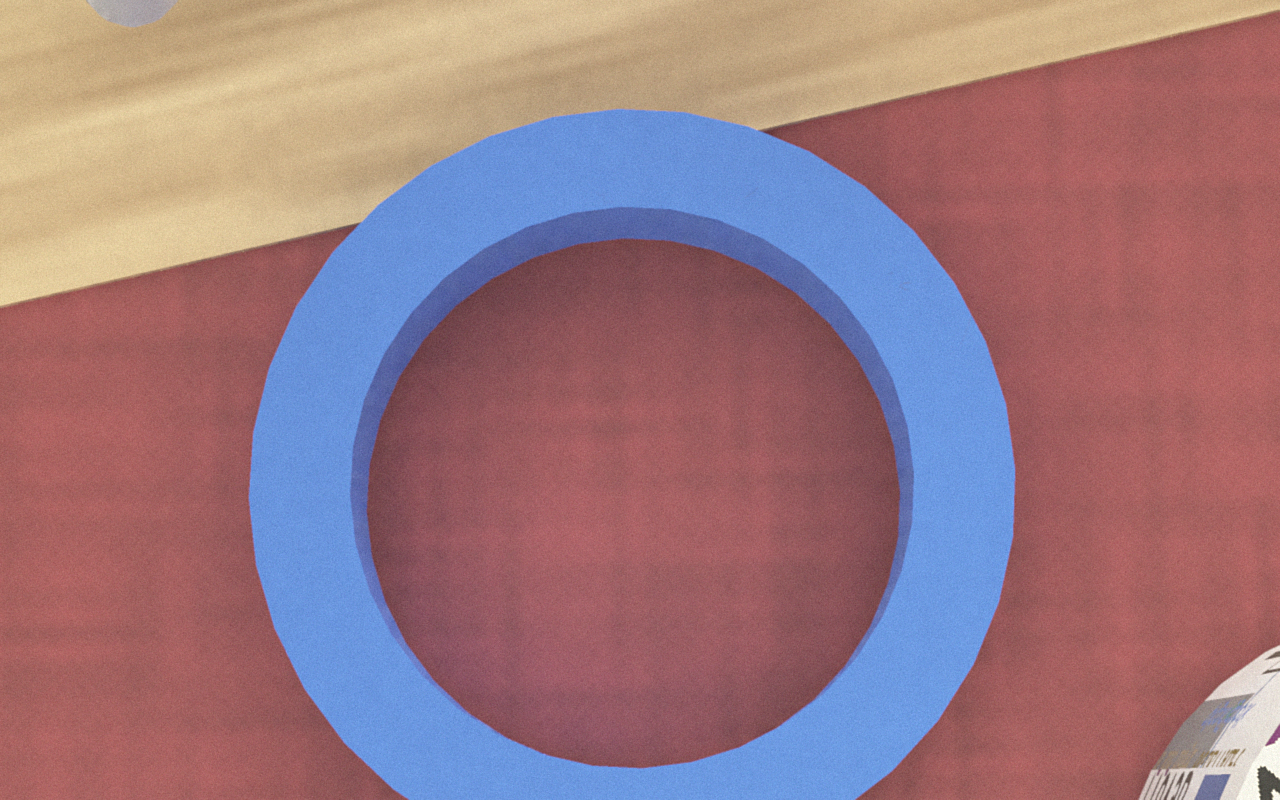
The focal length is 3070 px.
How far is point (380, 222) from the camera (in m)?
0.418
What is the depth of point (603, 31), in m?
0.445
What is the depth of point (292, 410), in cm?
41.4
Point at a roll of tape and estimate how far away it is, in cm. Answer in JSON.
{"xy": [604, 199], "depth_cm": 41.8}
